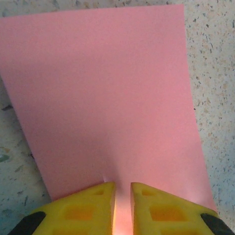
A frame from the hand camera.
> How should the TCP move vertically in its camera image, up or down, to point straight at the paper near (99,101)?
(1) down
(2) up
2
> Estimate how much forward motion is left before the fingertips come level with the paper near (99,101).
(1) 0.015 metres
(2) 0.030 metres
1
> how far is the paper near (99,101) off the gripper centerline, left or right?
left by 0.010 metres
